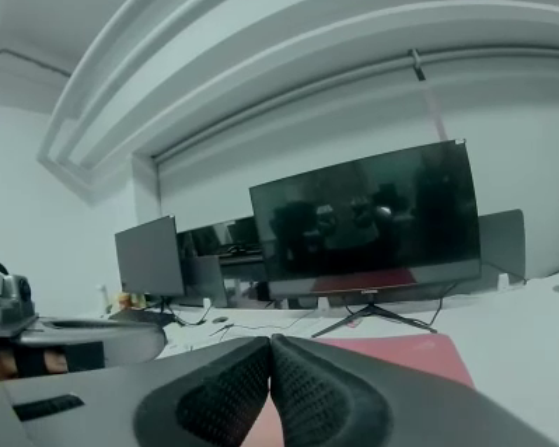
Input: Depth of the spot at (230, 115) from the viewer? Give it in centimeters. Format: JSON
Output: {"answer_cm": 117.4}
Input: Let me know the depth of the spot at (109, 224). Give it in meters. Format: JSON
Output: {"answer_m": 1.462}
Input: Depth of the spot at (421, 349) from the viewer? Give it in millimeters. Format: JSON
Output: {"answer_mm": 389}
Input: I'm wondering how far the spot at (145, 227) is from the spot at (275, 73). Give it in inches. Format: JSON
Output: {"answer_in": 39.1}
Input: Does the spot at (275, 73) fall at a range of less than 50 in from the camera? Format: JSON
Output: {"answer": true}
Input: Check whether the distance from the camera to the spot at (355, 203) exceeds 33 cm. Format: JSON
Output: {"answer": true}
